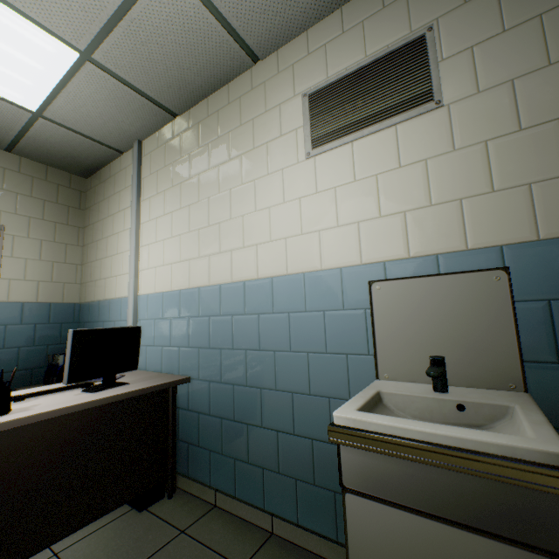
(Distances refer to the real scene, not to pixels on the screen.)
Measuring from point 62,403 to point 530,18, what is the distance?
10.1ft

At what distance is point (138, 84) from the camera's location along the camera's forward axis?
2.33 metres

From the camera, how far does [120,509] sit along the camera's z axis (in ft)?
6.57

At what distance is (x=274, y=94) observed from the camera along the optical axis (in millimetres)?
2061

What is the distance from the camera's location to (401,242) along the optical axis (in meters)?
1.48

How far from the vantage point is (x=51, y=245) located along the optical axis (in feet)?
11.3

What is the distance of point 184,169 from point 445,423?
2.67 metres

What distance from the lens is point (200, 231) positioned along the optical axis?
239 cm

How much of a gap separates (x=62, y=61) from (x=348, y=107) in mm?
2172

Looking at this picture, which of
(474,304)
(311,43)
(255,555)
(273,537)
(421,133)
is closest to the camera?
(474,304)

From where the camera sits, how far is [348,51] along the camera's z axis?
1750 millimetres

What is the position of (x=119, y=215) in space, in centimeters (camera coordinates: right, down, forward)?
(-185, -74, 322)

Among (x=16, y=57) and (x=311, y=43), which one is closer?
(x=311, y=43)

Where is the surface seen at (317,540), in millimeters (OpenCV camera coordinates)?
(213, 1461, 1566)

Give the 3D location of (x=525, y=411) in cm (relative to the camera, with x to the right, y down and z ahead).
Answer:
(80, 43, 91)

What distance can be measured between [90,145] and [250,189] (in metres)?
2.27

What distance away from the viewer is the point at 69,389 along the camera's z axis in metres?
1.92

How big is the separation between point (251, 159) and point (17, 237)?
9.79ft

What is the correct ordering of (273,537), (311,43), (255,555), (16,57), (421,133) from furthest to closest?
(16,57), (311,43), (273,537), (255,555), (421,133)

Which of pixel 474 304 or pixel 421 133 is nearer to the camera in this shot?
pixel 474 304

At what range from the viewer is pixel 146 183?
295 centimetres

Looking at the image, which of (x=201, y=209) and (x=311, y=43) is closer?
(x=311, y=43)

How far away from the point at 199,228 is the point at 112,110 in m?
1.45
